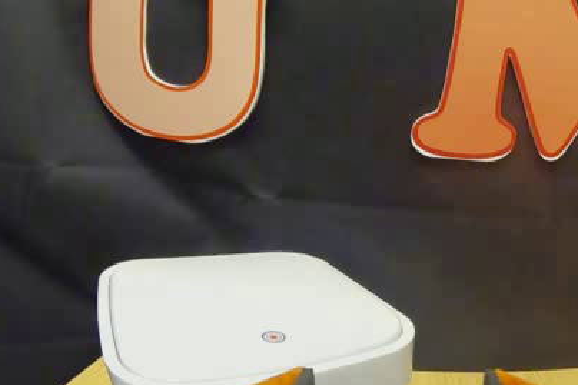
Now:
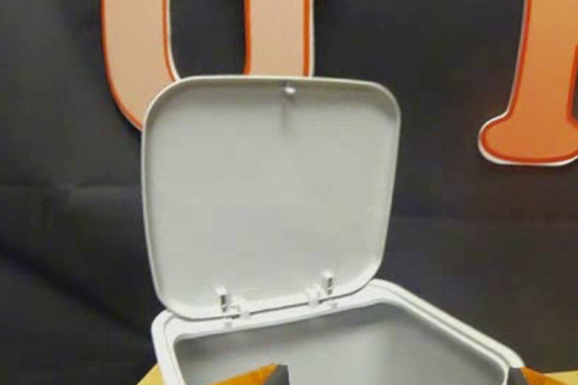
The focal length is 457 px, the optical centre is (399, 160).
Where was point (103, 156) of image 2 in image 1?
[82, 140]
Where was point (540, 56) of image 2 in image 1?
[469, 59]
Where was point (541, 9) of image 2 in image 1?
[472, 15]
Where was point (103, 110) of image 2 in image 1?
[85, 98]
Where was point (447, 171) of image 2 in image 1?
[379, 162]
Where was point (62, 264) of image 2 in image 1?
[38, 237]
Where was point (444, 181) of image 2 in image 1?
[377, 172]
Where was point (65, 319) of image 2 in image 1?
[37, 291]
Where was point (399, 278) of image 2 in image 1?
[341, 265]
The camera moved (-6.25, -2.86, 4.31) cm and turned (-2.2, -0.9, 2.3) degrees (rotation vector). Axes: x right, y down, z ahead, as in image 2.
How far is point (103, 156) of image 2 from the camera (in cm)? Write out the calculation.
Same point in image 1: (82, 140)
Lens distortion: too large to triangulate
Depth ≈ 46.7 cm
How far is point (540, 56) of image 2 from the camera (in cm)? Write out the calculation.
Same point in image 1: (469, 59)
Lens distortion: too large to triangulate
Depth ≈ 44.0 cm
